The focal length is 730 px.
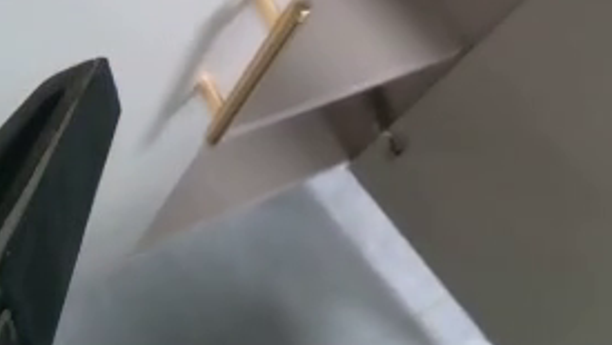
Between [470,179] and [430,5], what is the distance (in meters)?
0.21

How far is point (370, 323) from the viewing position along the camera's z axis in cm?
107.7

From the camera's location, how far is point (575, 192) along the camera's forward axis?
0.77 metres

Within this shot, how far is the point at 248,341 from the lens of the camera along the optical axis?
98.2 cm

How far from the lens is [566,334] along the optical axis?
0.87 m

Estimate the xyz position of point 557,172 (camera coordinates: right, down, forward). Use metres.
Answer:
(0.268, -0.001, 0.767)

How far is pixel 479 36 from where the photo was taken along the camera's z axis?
2.429 ft

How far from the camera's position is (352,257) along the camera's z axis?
3.604 ft

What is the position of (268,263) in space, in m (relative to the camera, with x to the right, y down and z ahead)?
(-0.052, 0.125, 1.032)

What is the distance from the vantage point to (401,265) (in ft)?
3.74

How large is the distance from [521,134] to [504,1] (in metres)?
0.15

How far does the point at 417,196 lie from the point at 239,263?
0.26 metres

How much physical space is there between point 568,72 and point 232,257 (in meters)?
0.52

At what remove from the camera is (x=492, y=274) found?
0.91 metres

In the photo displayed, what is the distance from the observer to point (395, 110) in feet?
2.89

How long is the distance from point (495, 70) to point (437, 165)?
16.5 cm

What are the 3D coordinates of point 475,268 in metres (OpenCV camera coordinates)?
(0.214, 0.119, 0.924)
